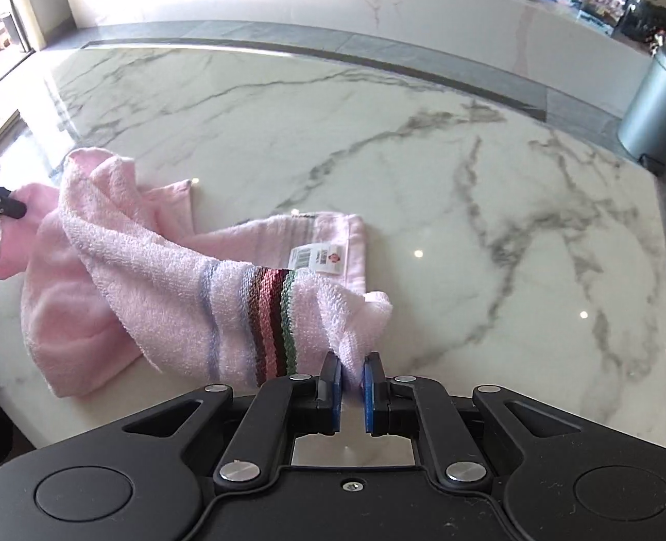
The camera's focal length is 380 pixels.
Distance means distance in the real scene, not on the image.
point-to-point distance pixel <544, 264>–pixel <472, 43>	1236 mm
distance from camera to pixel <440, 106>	439 mm
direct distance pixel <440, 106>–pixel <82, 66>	702 mm
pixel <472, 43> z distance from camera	1176 mm
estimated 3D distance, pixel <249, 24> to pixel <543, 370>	1748 mm
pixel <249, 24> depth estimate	1441 mm
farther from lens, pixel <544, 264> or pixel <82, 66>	pixel <82, 66>
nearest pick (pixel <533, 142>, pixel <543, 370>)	pixel <543, 370>
